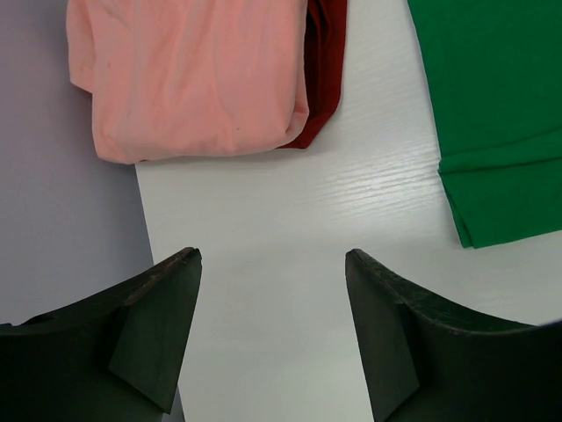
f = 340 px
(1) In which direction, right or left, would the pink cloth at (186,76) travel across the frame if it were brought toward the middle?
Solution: right
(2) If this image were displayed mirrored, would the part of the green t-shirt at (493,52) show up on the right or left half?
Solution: left
